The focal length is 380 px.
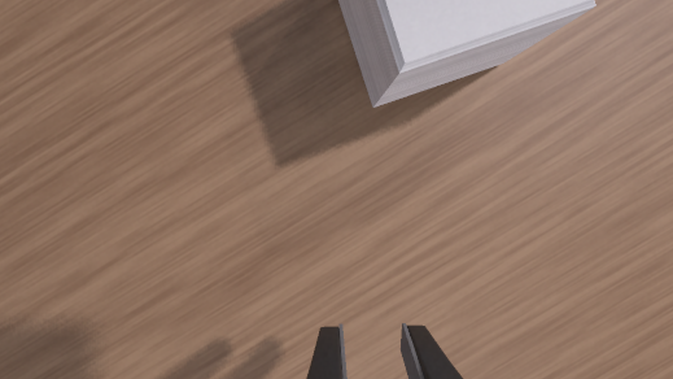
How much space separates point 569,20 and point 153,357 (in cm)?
15.3

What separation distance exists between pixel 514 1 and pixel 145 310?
13.5 cm

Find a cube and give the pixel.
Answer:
(450, 22)

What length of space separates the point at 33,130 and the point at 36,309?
0.193 ft

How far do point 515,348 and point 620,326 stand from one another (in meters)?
0.037

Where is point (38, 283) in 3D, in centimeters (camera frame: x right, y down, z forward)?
(-9.9, 3.1, 12.2)

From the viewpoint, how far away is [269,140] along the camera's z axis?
0.407 ft

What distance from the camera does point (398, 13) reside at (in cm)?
8.1

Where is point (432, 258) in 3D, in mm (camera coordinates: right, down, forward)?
(32, 23, 128)

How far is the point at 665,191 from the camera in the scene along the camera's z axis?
0.130m

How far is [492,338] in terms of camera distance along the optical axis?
0.129 meters

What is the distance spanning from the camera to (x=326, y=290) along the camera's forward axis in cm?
12.6

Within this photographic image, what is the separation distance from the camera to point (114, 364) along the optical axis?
0.408ft

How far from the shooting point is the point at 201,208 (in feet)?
0.406

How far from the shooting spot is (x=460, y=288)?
12.8cm
